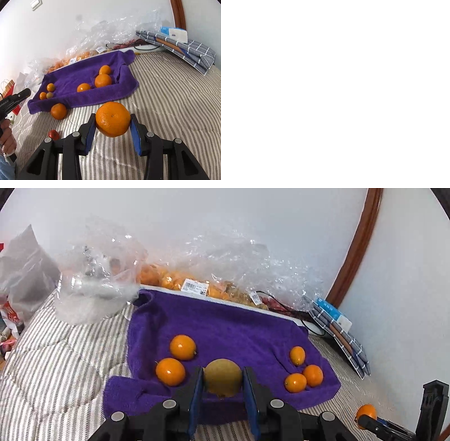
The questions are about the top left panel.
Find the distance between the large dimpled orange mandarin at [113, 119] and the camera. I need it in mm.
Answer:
99mm
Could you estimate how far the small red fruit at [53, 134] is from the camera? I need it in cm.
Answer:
15.9cm
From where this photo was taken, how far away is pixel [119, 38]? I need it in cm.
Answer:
38.8cm
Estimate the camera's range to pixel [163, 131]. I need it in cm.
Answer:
12.4cm
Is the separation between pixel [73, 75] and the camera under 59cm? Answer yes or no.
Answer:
yes
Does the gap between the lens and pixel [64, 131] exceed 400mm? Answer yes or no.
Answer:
no
